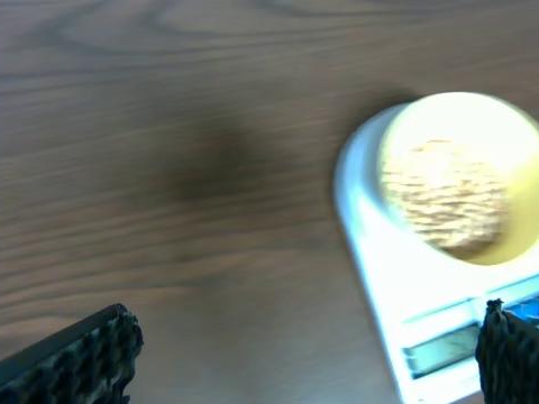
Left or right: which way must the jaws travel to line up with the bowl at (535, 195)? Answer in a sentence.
To line up with the bowl at (535, 195), the gripper must shift right.

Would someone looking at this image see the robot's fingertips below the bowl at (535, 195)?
Yes.

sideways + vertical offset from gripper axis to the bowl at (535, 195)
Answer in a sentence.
Move the gripper 15.5 cm to the right and 3.5 cm down.

